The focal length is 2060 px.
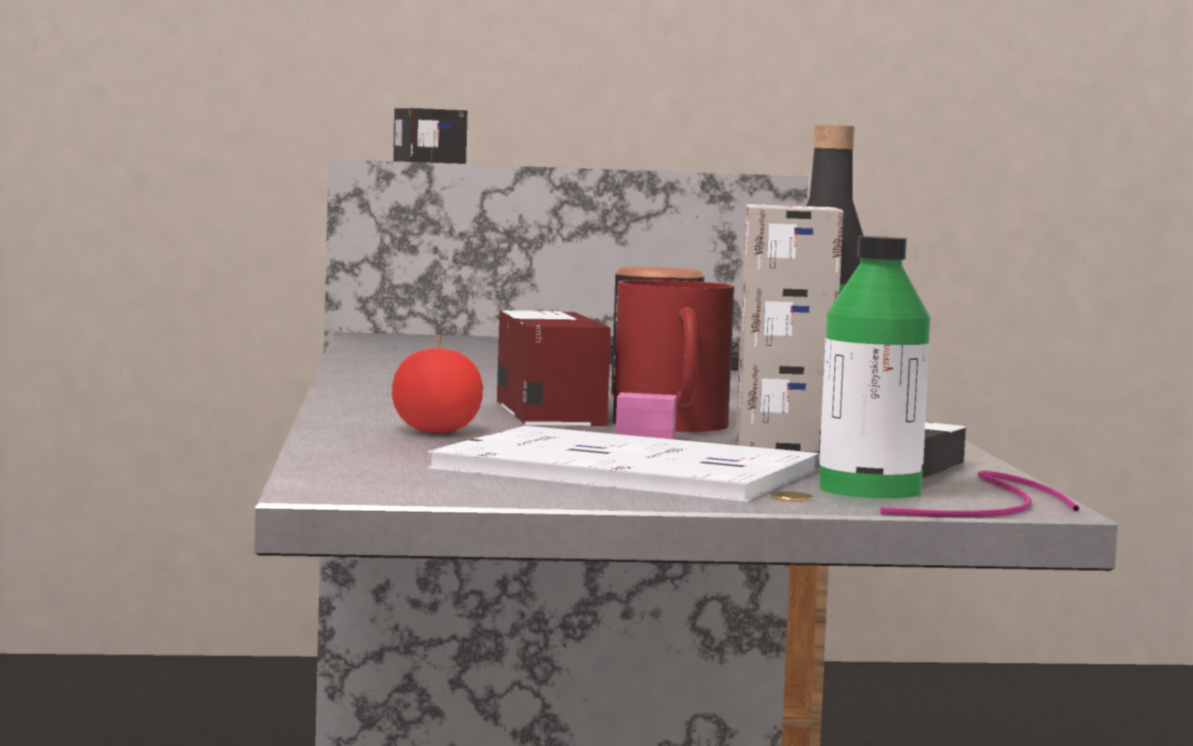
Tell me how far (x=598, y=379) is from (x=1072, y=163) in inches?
110.02

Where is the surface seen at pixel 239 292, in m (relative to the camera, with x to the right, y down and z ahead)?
(-0.692, -0.157, 3.998)

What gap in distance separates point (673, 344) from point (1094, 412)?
2842mm

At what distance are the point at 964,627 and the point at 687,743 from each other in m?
2.01

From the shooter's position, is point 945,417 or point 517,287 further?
point 945,417

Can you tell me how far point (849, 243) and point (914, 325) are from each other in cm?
26.3

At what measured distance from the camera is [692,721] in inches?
91.32

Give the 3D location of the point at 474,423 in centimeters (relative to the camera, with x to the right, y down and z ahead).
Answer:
(-9.1, 3.8, 154.0)

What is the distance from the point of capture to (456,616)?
7.491 ft

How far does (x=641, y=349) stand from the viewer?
153.7 centimetres

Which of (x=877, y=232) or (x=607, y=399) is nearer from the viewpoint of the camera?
(x=607, y=399)

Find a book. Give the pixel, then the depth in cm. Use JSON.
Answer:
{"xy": [628, 462], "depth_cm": 130.3}

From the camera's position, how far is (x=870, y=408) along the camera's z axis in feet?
4.14

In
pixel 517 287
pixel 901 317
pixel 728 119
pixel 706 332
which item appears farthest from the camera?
pixel 728 119

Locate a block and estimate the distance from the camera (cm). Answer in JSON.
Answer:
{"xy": [646, 415], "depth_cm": 145.9}

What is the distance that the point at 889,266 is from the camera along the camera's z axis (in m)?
1.27

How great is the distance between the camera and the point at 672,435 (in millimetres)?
1459

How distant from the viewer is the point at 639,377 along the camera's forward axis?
1.54m

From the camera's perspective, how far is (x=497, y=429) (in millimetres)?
1514
